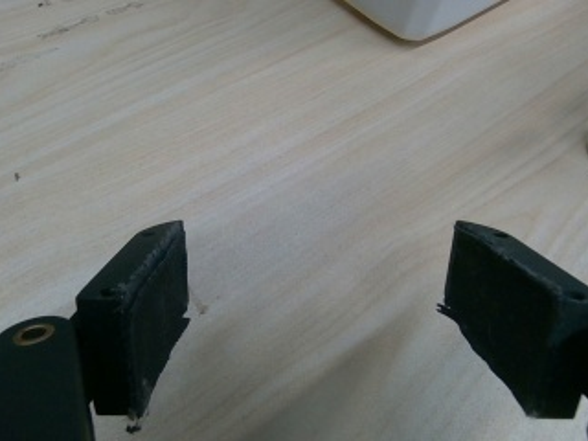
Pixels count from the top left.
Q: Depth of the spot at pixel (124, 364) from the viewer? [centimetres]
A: ~6.7 centimetres.
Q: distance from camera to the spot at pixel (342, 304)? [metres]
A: ~0.130 metres.
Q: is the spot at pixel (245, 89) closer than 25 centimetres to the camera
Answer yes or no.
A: Yes.
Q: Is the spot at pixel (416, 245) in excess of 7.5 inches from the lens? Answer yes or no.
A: No.
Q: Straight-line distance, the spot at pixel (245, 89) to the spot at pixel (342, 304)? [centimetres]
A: ~10.3 centimetres.
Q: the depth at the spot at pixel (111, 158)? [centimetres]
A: ~15.1 centimetres.
